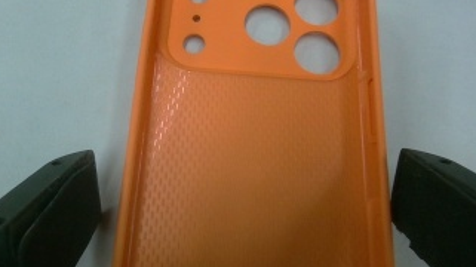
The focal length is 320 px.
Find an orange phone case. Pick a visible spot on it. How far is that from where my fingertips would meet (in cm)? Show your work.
Where the fingertips would meet: at (239, 164), depth ≈ 11.4 cm
Orange phone case: at (254, 230), depth ≈ 9.8 cm
Ahead = object depth - fingertip depth = 9.8 - 11.4 = -1.6 cm
Right of the fingertips ≈ 0.3 cm
Down from the fingertips ≈ 1.9 cm
Straight-line distance = sqrt(ahead^2 + right^2 + down^2) = sqrt((-1.6)^2 + 0.3^2 + 1.9^2) = 2.5 cm
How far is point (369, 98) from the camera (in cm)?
10.6
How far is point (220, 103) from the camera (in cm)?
10.8
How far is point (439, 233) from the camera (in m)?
0.07
